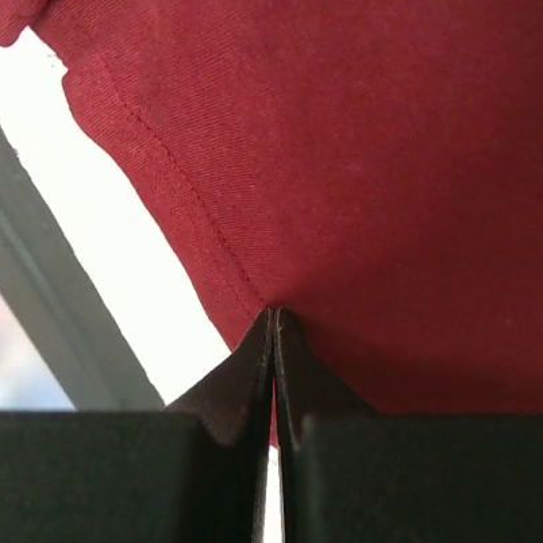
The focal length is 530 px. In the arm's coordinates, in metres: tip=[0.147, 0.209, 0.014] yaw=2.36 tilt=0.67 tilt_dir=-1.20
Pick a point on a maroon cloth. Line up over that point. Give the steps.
Maroon cloth: pixel (427, 135)
Going straight down, the gripper lands at: (279, 316)
Error right in the image: about 0.035 m
Error up in the image: about 0.063 m
Image right, in the arm's axes = (cos(yaw), sin(yaw)) = (cos(2.36), sin(2.36)) = (-0.710, 0.704)
Image up, in the arm's axes = (-sin(yaw), cos(yaw)) = (-0.704, -0.710)
Move = error right * image right + error up * image up = 0.035 * (-0.710, 0.704) + 0.063 * (-0.704, -0.710) = (-0.069, -0.020) m
New position = tip + move = (0.147, 0.209) + (-0.069, -0.020) = (0.078, 0.189) m
Length of the move = sqrt((-0.069)^2 + (-0.020)^2) = 0.072 m
Lined up before moving (within 0.02 m)? 0.072 >= 0.02, so no
